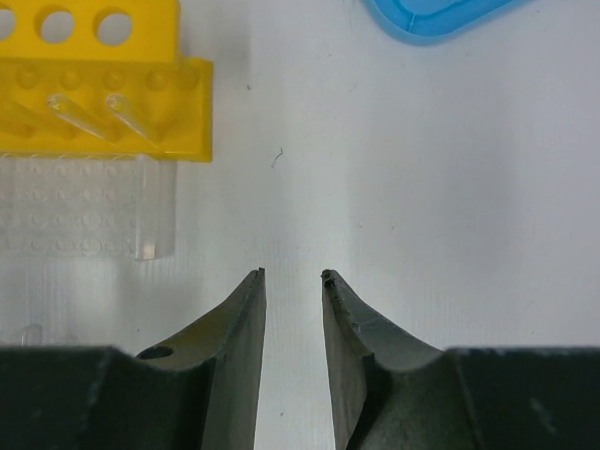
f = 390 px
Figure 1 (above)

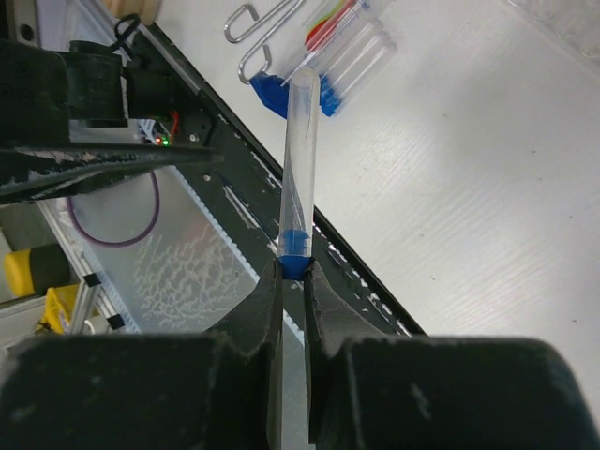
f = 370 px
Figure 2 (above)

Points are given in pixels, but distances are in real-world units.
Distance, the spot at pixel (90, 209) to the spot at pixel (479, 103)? 71.2 cm
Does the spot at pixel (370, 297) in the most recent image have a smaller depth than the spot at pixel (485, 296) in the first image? No
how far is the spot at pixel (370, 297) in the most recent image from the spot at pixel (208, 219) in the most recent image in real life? 24.7 cm
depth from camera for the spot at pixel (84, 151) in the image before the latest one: 29.3 cm
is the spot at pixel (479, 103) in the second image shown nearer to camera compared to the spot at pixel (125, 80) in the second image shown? Yes
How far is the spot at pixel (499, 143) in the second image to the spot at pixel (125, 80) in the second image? 39.9 cm
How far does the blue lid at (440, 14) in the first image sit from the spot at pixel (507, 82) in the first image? 7.8 cm
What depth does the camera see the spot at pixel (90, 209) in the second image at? 72.2 cm
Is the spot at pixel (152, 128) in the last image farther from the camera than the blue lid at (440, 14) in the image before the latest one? Yes
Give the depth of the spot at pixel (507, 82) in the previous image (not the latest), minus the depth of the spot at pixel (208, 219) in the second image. -17.9 cm
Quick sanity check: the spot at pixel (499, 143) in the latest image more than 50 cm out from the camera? No
